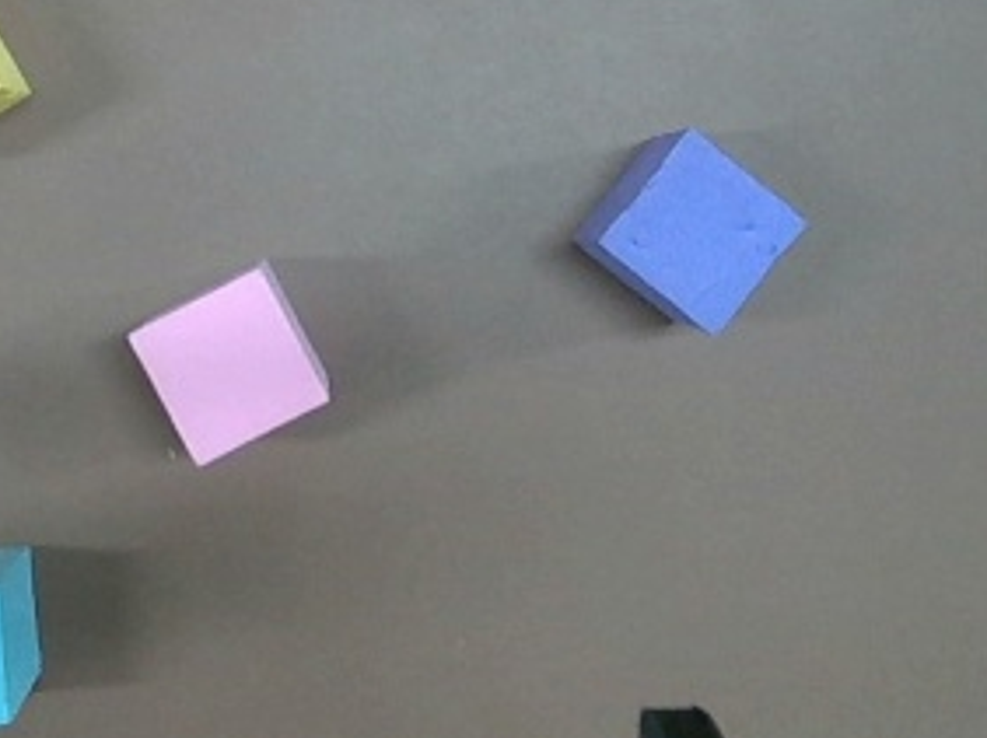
Is the pink block near (229, 355) less than 5 in wide from edge to edge?
yes
Identify the direction, left or right, in which the pink block near (229, 355) must move to be horizontally centred in the picture.
right
